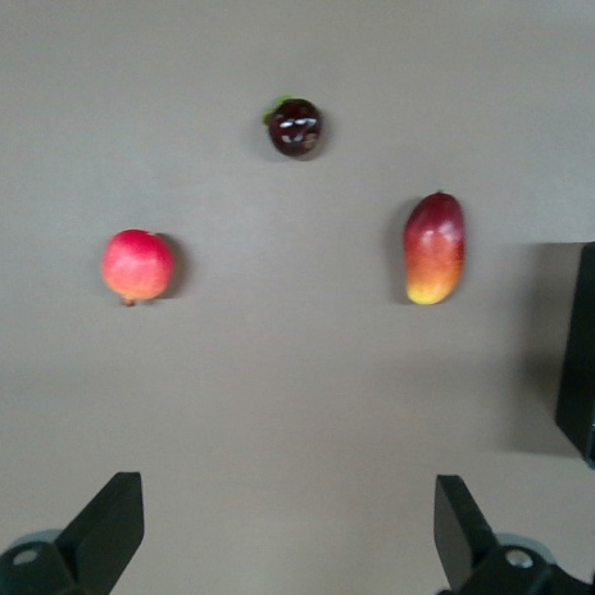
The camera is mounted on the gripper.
Question: Q: lateral offset of the oblong red-yellow fruit seen at [434, 248] from the end effector's fingertips. Round it.
Answer: right 13 centimetres

Question: How far are the tips of the gripper jaws from the larger red round fruit seen at [137, 266]? Round it.
Answer: 43 centimetres

Question: How far ahead along the tool axis is the oblong red-yellow fruit seen at [434, 248] from the TCP? Round it.
Answer: 37 centimetres

Question: How far ahead along the tool axis is the small dark purple fruit seen at [293, 128] from the TCP? Round it.
Answer: 38 centimetres

